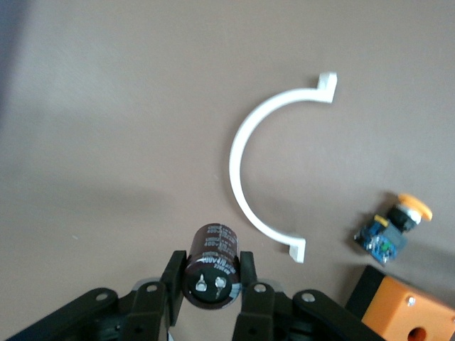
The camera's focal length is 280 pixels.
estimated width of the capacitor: 1.1 inches.
